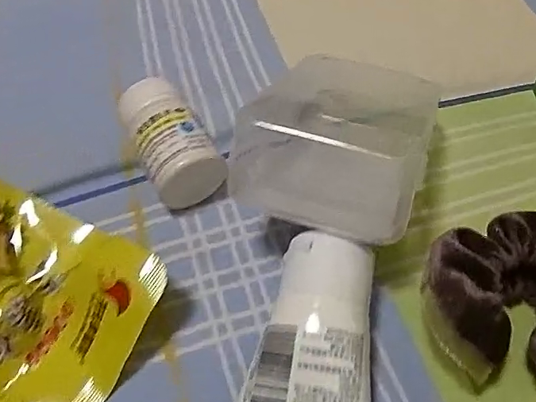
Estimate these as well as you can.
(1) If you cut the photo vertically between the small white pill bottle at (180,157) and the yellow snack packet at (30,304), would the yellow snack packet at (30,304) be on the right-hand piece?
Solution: No
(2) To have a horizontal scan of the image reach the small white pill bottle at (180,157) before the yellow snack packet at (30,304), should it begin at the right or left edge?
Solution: Right
